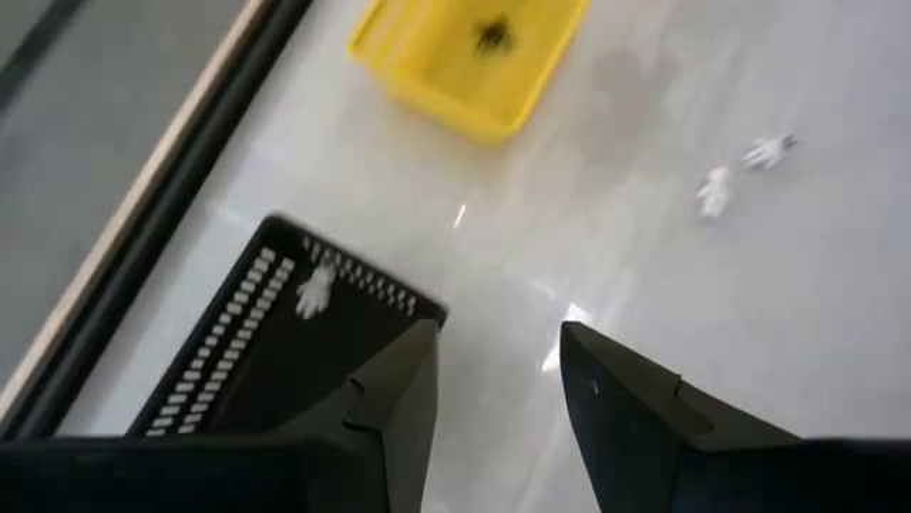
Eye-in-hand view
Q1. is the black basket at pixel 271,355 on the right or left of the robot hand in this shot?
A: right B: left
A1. B

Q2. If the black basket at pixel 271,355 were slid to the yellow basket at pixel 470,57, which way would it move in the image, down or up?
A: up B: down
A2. A

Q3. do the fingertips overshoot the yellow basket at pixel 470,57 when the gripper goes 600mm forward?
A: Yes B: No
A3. A

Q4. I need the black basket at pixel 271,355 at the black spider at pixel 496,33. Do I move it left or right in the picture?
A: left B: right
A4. B

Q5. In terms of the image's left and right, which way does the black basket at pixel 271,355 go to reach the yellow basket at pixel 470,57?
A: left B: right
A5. B

